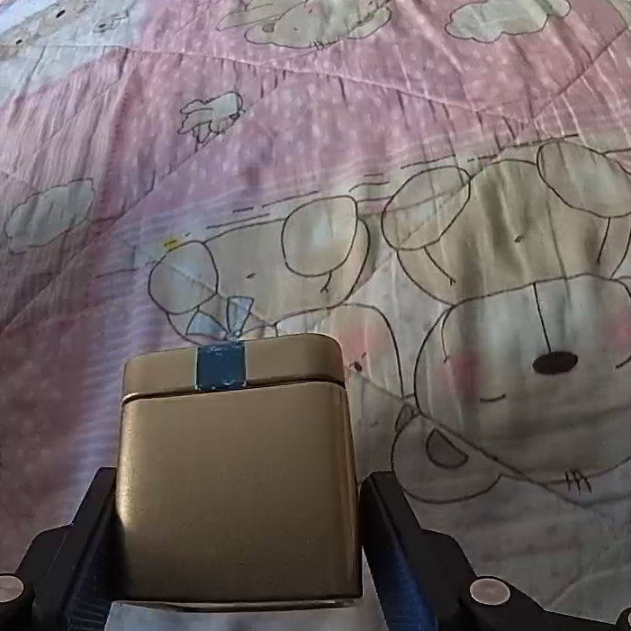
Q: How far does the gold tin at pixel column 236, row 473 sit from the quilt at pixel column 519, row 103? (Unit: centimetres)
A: 19.2 cm
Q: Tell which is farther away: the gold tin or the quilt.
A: the quilt
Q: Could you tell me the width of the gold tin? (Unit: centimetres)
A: 4.6 cm
